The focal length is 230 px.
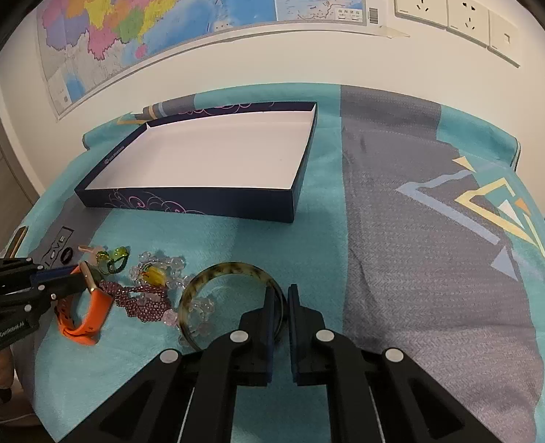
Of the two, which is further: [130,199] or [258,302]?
[130,199]

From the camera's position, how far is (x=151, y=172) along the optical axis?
24.8 cm

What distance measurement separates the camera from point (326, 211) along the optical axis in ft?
0.557

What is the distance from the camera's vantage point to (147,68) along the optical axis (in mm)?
328

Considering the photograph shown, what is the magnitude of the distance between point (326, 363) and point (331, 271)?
0.074 metres

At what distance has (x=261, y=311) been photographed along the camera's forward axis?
9.3 cm

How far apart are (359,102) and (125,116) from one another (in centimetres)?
49.2

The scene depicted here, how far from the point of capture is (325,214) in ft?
0.549

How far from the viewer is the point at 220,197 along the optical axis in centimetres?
16.1

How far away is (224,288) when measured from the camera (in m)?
0.135

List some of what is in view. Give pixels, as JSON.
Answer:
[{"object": "map", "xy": [139, 25]}, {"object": "tortoiseshell bangle", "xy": [223, 270]}]

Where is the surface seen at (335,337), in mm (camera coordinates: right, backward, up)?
(23, -71, -42)

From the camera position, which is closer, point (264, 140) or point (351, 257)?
point (351, 257)

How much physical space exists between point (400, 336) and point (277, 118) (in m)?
0.285

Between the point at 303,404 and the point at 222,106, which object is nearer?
the point at 303,404

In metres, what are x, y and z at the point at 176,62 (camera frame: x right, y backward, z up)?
(-0.182, -0.318, 0.305)

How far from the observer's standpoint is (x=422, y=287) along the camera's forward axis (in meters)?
0.115

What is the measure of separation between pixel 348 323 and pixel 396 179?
14.4cm
